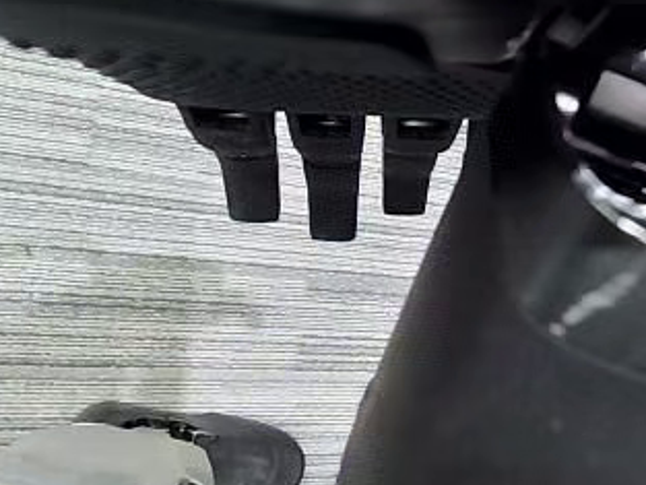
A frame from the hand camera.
From the viewpoint of this photo, point [294, 73] is 7.5 cm away.
The photo places point [259, 483] at a depth of 54.6 cm.
The scene depth at point [329, 19] is 6.0 cm.
Looking through the camera, point [541, 180] is about 6.4 cm away.
The estimated depth of point [386, 422] from the camera is 8.9 cm.
The distance from the camera to point [389, 430] is 8.8 cm.
The straight-line distance between point [329, 19] and point [541, 180] is 2.8 cm.
The distance from the camera to point [428, 308] is 8.2 cm.
